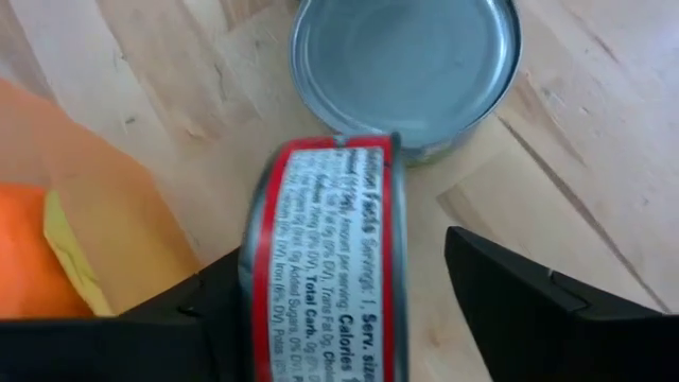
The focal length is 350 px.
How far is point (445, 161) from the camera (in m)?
0.151
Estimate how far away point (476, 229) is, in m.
0.144
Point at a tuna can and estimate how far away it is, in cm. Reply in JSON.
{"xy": [321, 263], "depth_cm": 6.8}
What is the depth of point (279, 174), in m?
0.081
